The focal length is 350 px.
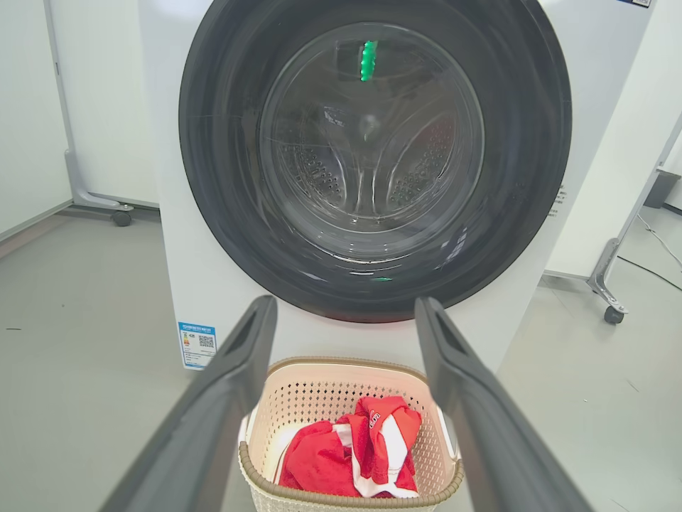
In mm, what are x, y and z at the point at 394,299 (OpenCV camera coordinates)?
(82, 66, 521)

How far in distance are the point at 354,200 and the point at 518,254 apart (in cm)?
24.7

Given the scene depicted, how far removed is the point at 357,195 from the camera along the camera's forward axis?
0.54m

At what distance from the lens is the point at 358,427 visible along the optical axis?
49.6cm

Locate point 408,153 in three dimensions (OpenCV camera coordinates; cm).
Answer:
(9.6, -14.4, 50.0)

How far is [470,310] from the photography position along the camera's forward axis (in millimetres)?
568

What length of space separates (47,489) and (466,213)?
0.71m

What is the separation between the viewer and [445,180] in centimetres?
49.4

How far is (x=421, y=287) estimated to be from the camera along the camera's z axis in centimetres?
51.0

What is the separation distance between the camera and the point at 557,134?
0.40 metres

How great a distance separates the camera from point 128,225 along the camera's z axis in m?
1.28

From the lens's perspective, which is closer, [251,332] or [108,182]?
[251,332]

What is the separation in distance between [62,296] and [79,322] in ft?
0.45

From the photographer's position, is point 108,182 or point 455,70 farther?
point 108,182

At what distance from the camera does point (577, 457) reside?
2.042 ft

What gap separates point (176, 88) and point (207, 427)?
0.51 meters

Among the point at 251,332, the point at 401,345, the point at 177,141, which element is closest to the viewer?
the point at 251,332

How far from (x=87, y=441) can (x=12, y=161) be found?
2.831ft

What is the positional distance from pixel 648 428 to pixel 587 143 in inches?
27.03

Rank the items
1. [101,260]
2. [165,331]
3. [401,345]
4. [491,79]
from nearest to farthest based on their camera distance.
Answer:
[491,79] < [401,345] < [165,331] < [101,260]

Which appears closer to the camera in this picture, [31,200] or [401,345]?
[401,345]

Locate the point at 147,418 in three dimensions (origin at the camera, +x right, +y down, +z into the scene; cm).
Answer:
(-33.9, 28.6, 60.1)

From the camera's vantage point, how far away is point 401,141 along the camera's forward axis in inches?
19.48
